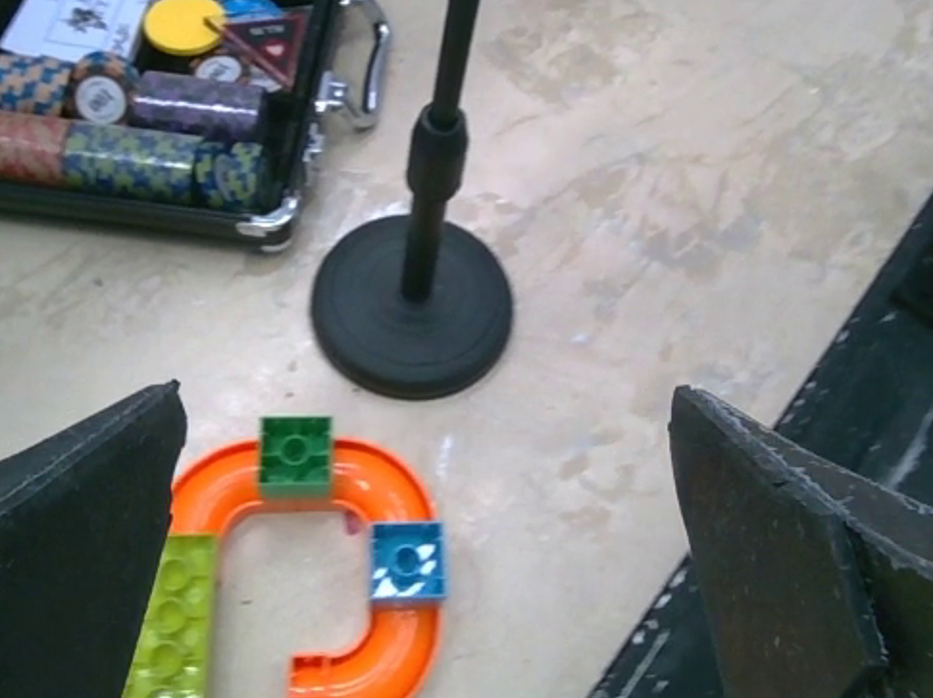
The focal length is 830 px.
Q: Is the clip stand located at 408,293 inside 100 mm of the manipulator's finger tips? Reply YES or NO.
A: NO
